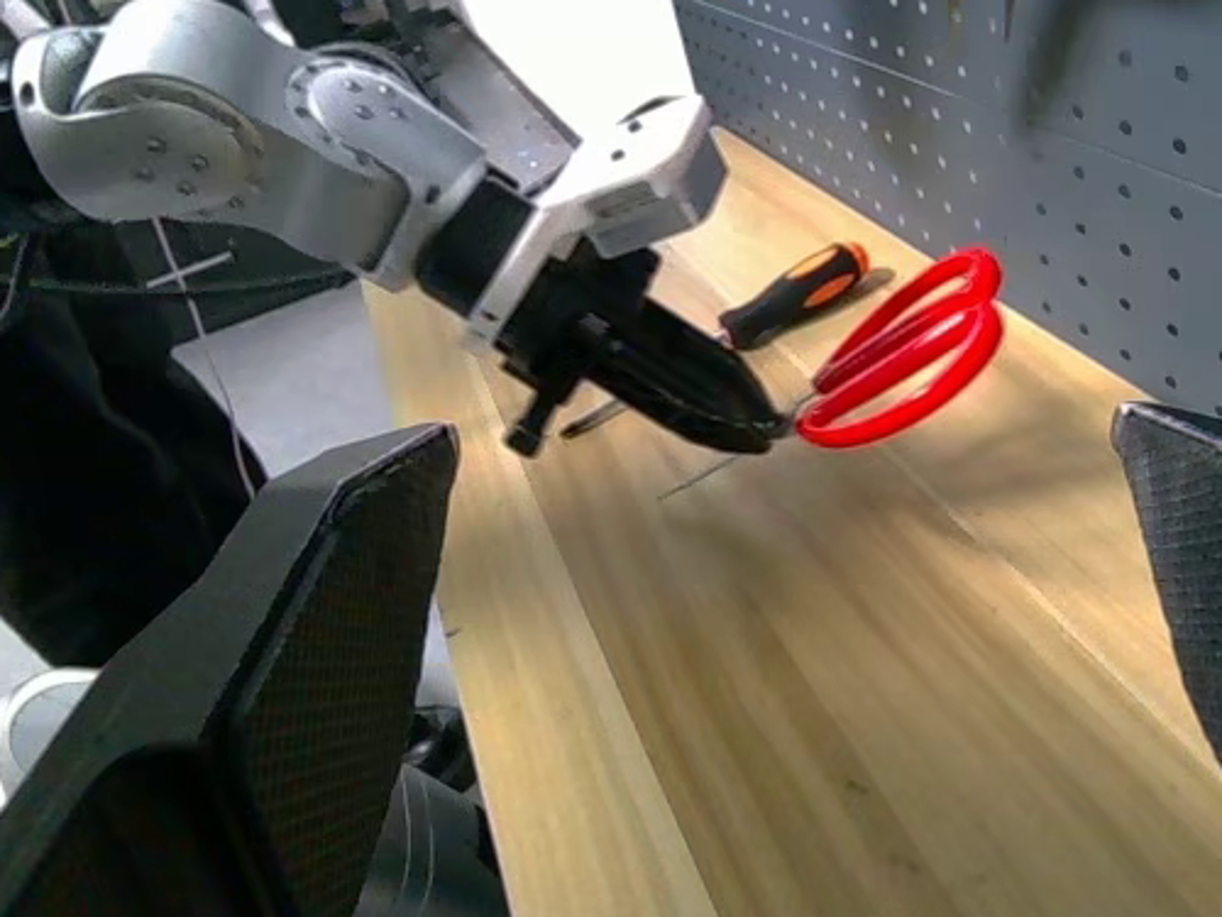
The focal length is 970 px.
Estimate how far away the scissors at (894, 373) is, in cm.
34.3
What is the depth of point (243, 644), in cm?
6.2
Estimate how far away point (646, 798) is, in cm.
31.0
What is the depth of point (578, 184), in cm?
31.9
